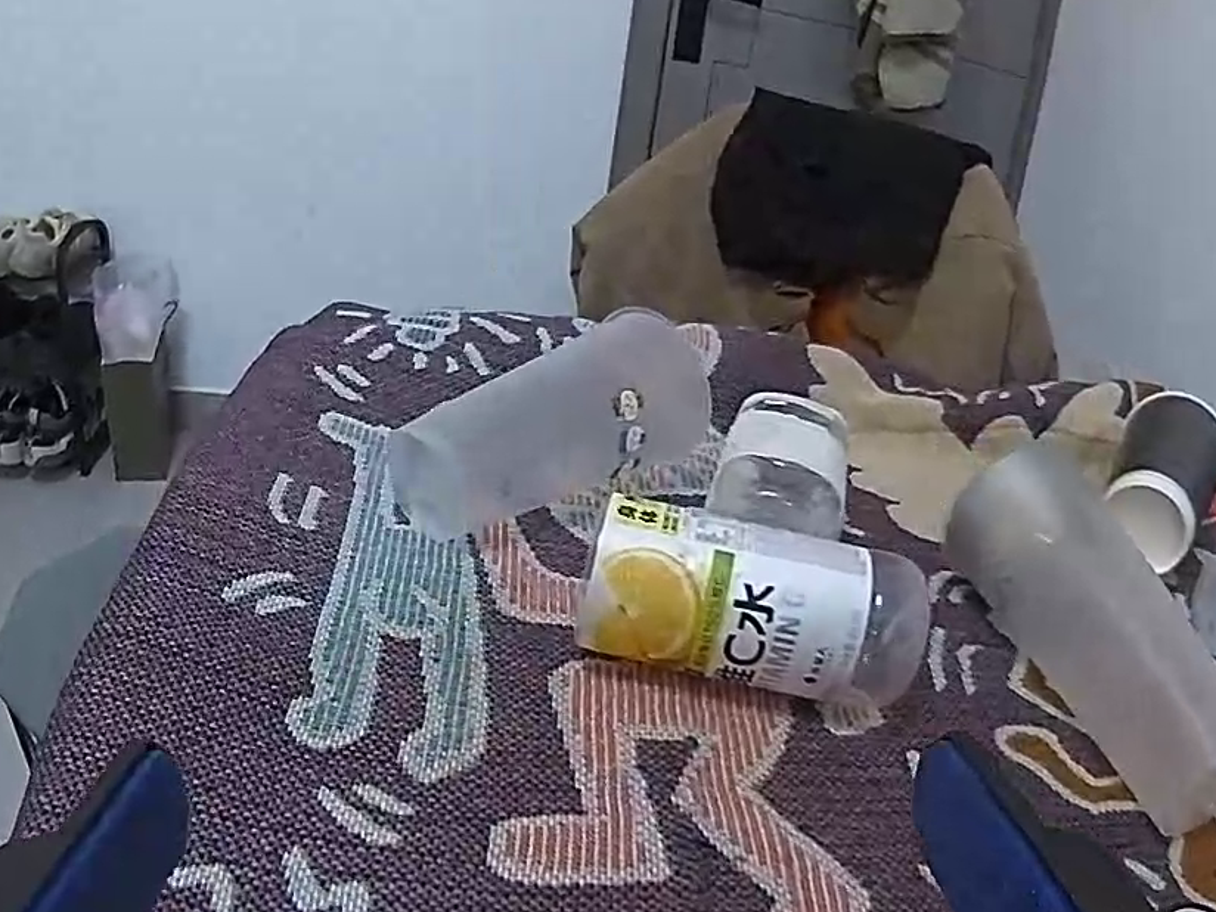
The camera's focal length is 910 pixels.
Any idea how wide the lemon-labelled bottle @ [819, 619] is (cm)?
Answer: I'd say 5.9 cm.
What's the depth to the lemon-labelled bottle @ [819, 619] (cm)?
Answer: The depth is 31.6 cm.
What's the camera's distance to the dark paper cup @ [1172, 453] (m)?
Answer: 0.467 m, roughly.
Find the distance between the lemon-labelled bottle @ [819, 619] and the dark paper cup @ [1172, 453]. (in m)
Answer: Just about 0.336 m.
